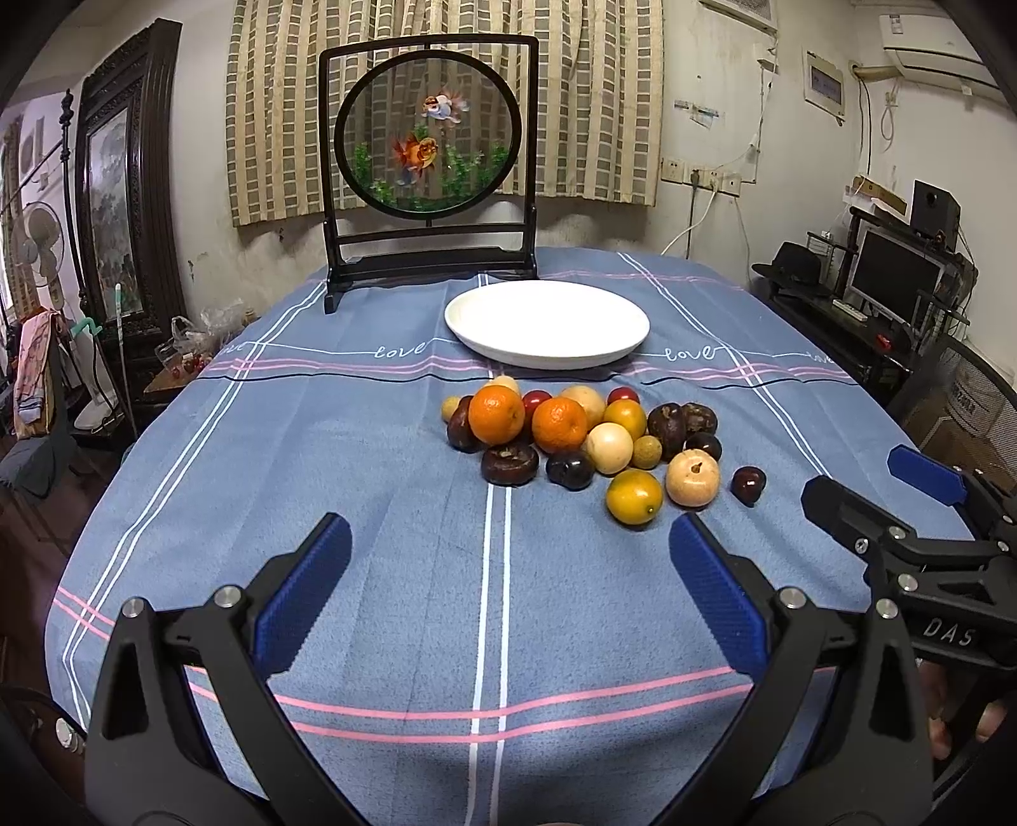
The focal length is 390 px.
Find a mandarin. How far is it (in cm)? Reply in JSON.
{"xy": [496, 414], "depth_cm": 28.3}
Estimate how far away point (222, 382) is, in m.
0.374
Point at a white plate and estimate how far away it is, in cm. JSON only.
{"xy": [541, 325], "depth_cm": 51.1}
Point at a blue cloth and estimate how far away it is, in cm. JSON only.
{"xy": [475, 595], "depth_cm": 20.9}
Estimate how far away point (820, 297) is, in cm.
96.8
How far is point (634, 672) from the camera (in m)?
0.162
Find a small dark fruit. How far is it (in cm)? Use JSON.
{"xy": [750, 480], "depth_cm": 26.1}
